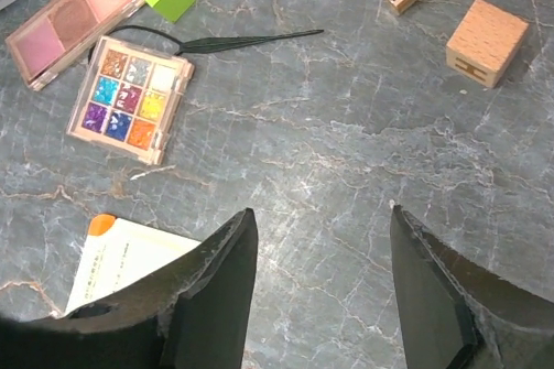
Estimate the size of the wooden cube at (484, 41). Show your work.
True size ≈ 3.6 cm
Opposite edges: (465, 74), (503, 11)
Apparent size = √((503 - 465)² + (74 - 11)²) = 74 px
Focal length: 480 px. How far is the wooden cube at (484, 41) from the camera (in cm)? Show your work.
Depth = focal length × true size / apparent size = 480 × 3.6 / 74 = 23.4 cm
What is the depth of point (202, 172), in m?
0.30
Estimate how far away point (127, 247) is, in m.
0.30
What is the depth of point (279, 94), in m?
0.29
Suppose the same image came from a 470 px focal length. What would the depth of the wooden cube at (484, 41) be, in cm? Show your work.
Depth = focal length × true size / apparent size = 470 × 3.6 / 74 = 22.9 cm
